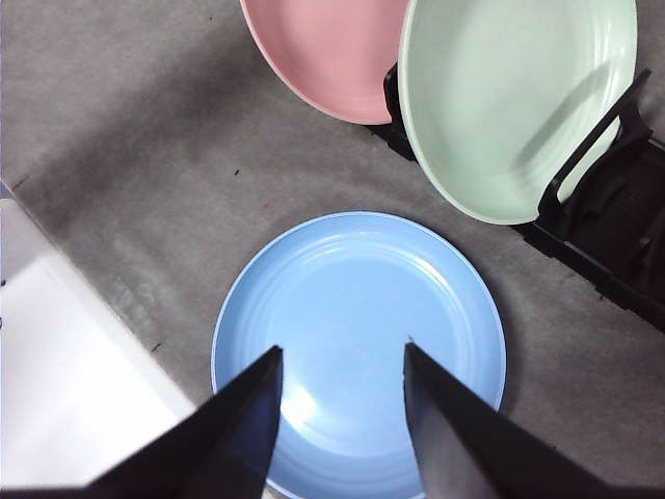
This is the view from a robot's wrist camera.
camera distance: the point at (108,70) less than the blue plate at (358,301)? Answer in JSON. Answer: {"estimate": false}
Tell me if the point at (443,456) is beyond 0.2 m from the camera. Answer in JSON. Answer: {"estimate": false}
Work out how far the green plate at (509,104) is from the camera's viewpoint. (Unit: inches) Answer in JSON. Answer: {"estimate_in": 12.8}
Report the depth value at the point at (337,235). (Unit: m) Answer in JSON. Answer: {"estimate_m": 0.359}
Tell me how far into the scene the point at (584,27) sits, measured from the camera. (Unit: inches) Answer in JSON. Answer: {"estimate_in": 13.0}
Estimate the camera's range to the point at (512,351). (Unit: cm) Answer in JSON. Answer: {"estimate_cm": 32.5}
